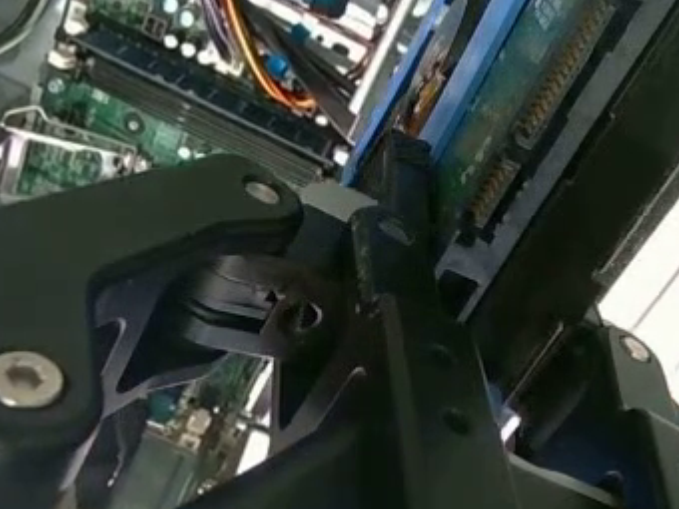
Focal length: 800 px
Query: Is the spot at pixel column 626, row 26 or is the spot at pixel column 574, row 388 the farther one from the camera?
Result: spot at pixel column 574, row 388
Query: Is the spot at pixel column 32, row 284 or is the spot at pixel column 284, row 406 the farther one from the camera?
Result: spot at pixel column 284, row 406
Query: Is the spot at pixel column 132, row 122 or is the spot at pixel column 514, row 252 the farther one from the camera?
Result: spot at pixel column 132, row 122
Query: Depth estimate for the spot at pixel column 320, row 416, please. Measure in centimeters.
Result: 10.1
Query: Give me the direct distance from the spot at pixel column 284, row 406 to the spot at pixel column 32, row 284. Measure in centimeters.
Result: 4.1
